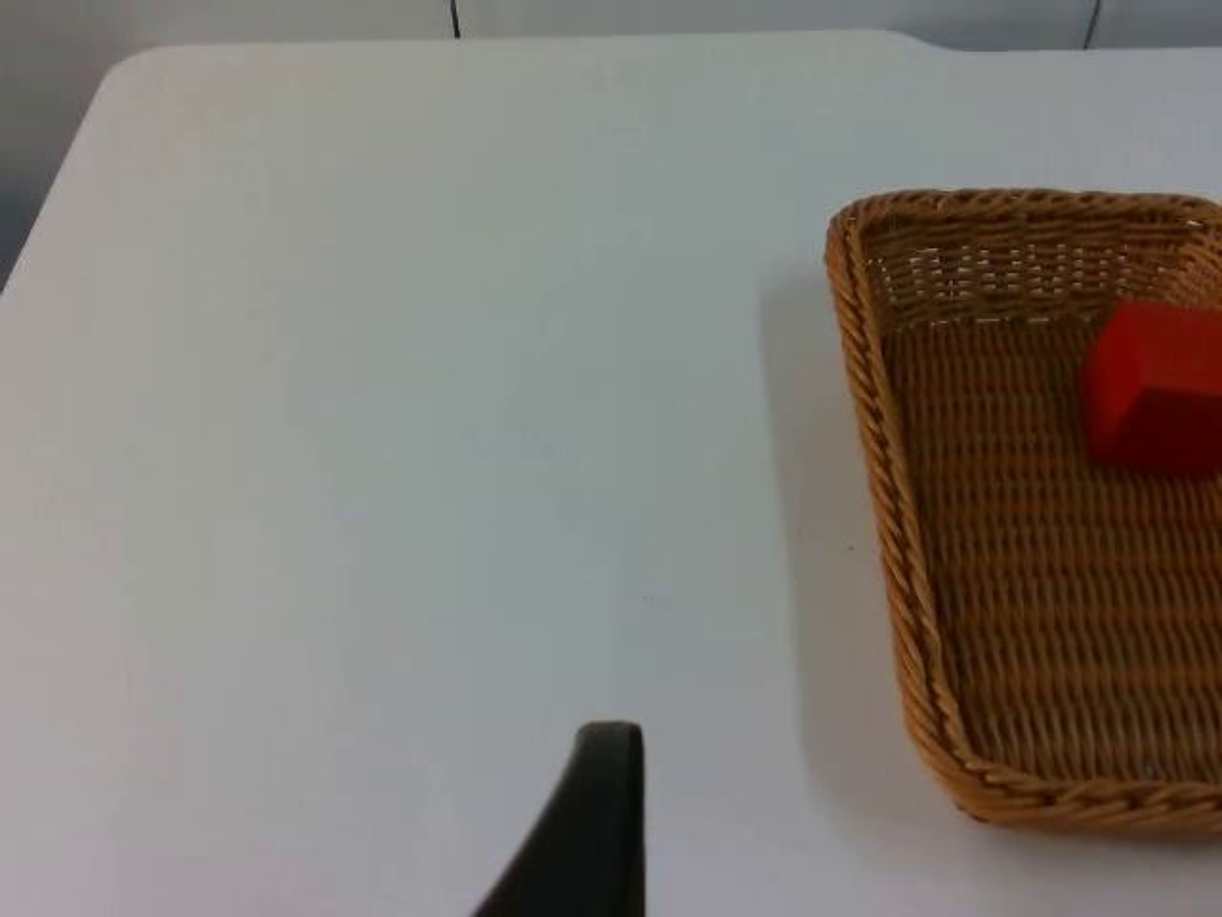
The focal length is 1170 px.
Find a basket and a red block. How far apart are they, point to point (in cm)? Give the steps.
Basket: at (1054, 581), depth ≈ 45.4 cm
Red block: at (1152, 373), depth ≈ 45.4 cm
Difference across the image ≈ 8.8 cm
Depth difference = 45.4 − 45.4 = 0.0 cm
Distance = √(difference across the image² + depth difference²) = √(8.8² + 0.0²) = 8.8 cm
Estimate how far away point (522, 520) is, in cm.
49.0
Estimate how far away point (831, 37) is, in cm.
73.3
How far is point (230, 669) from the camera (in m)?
0.446
